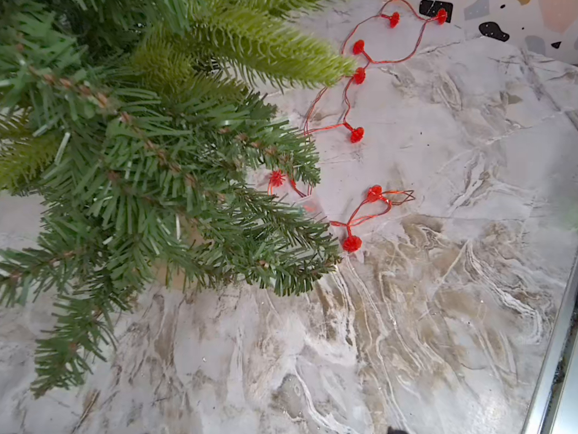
The tree at column 38, row 69 vs the spot at column 187, row 112, which is nearer the lens? Reply in plain English.
Answer:
Looks like the tree at column 38, row 69.
How far from the camera would you say the spot at column 138, row 317 is? Reply in plain English.
Answer:
364 mm.
Between the tree at column 38, row 69 and the spot at column 0, row 87, what's the distance? Reply in plain English.
Answer:
I'd say 19 mm.
Estimate how far from the lens the spot at column 10, row 187 is. Reply in plain English.
Answer:
178 mm from the camera.
Give me the depth of the spot at column 143, row 423. Reply in plain English.
Answer:
The depth is 314 mm.
In this image, which is closer: the spot at column 0, row 87 or the spot at column 42, row 252? Reply in plain English.
Answer:
It looks like the spot at column 0, row 87 is nearer.
What's the range from the camera to the spot at column 334, row 212? Reply in plain English.
Answer:
I'd estimate 430 mm.
